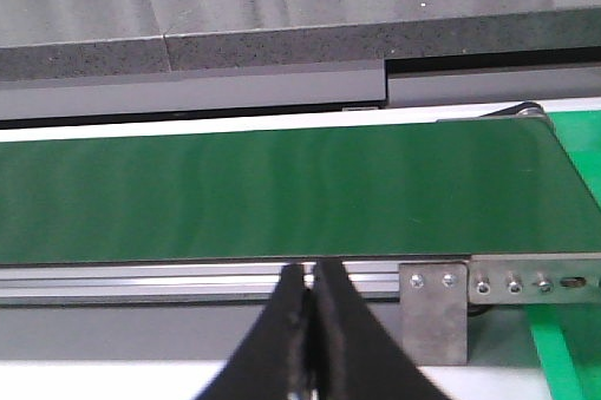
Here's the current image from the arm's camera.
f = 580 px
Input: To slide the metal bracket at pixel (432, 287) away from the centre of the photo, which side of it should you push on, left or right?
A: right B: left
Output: B: left
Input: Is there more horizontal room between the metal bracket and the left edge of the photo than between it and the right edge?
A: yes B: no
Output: A: yes
